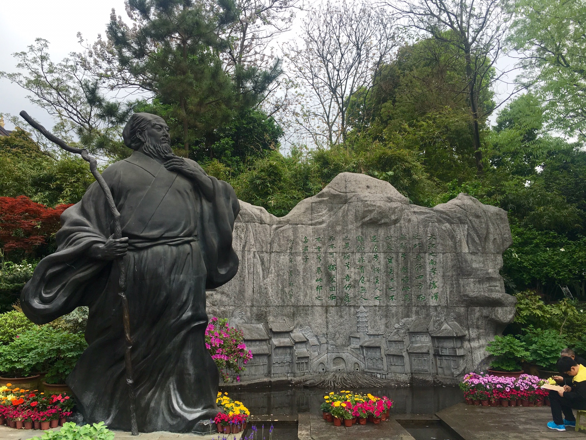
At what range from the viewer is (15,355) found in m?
5.05

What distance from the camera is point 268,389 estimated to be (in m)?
6.46

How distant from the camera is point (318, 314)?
7168 mm

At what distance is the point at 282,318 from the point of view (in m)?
7.08

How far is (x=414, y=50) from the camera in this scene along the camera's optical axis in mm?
16828

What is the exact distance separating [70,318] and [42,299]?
12.5ft

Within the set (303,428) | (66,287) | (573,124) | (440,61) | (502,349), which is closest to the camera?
(66,287)

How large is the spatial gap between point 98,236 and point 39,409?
1.74 metres

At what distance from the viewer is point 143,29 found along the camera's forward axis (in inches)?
477

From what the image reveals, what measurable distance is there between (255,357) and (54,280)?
14.1 ft

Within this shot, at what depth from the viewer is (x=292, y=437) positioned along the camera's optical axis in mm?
4352

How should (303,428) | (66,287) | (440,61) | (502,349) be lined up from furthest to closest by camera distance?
(440,61) → (502,349) → (303,428) → (66,287)

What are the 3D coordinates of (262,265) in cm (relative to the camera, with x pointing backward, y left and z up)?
(-721, 50, -75)

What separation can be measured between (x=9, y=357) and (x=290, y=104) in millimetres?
12678

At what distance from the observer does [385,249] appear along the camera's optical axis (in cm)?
735

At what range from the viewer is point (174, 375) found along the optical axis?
2951 mm

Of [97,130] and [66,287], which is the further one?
[97,130]

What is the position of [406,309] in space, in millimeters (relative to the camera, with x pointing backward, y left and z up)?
(-7164, -1846, -1449)

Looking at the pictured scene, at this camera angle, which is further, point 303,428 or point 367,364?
point 367,364

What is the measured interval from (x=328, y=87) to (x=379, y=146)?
4.98 meters

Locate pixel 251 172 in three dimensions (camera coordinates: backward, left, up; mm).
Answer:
(-10508, 977, 1130)

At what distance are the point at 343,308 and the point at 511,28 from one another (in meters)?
10.1

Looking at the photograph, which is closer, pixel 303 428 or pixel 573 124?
pixel 303 428
